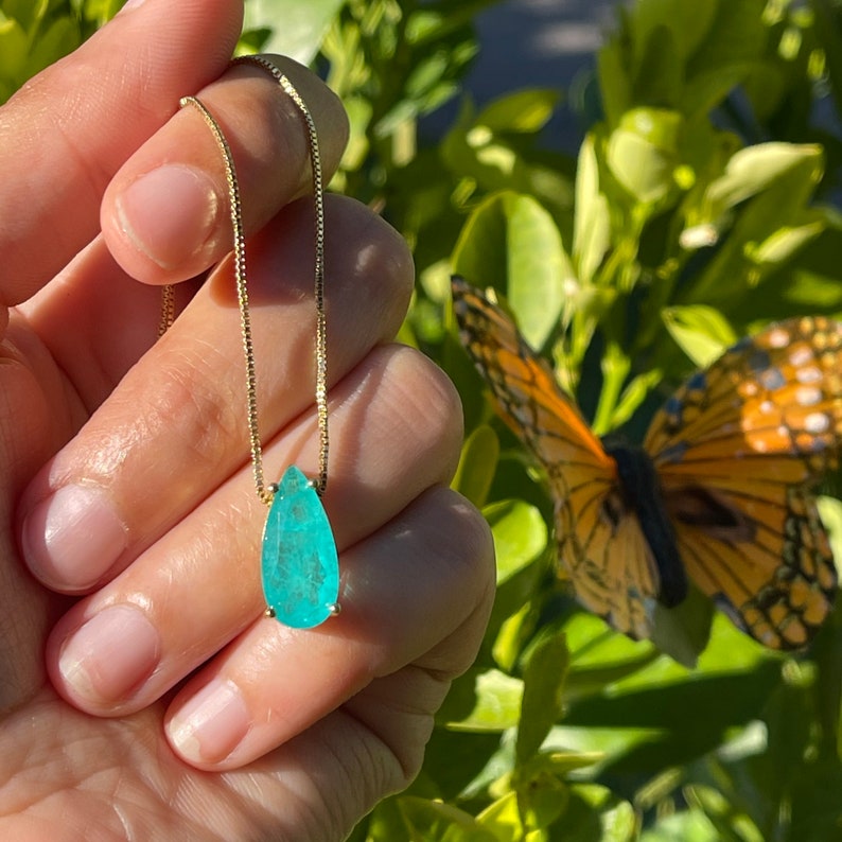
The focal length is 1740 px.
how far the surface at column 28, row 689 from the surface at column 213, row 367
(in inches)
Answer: 1.5 inches.
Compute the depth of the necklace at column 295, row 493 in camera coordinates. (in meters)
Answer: 0.175 meters.
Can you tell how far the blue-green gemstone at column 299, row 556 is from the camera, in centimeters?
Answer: 17.3 centimeters.
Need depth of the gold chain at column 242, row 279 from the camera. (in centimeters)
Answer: 18.2 centimeters.
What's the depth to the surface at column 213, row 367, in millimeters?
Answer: 186 millimeters.
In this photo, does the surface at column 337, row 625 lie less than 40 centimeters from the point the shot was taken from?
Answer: Yes.
